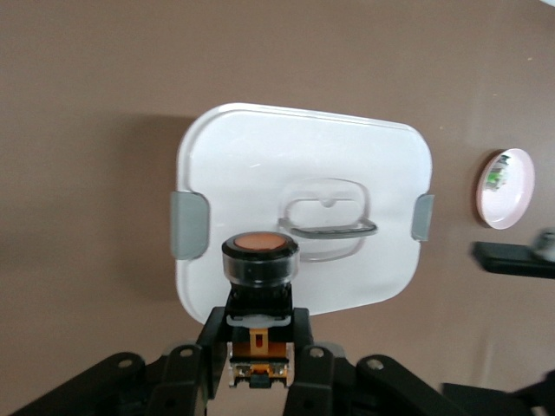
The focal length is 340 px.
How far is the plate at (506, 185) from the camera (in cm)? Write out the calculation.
Actual span: about 18.0 cm
Edge pixels: (495, 227), (515, 148)
Span in pixels = sqrt((515 - 495)^2 + (227 - 148)^2) = 81 px
Depth = focal length * actual span / span in pixels = 340 * 18.0 / 81 = 75.6 cm
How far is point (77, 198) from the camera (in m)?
0.41
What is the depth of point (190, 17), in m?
0.42
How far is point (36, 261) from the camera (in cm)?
40.1
